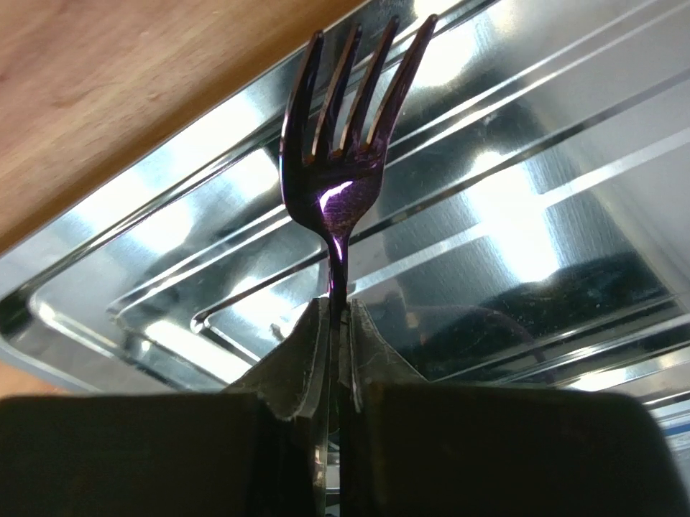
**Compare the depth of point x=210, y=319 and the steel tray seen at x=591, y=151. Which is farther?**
Point x=210, y=319

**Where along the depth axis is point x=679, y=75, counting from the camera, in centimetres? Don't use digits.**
Thirteen centimetres

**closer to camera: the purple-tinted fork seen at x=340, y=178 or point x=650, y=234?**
The purple-tinted fork seen at x=340, y=178

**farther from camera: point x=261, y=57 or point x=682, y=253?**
Point x=682, y=253

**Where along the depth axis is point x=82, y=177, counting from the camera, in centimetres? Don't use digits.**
Thirteen centimetres

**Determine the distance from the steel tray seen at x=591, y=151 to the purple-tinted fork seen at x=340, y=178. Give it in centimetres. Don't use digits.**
Eight centimetres

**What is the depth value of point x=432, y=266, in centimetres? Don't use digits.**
Seventeen centimetres

